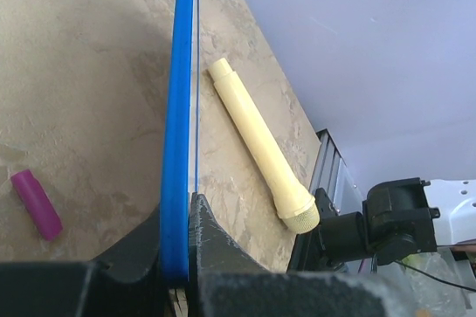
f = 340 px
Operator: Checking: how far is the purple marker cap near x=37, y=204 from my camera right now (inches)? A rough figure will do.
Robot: 8 in
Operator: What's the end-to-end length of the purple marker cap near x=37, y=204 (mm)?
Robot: 42 mm
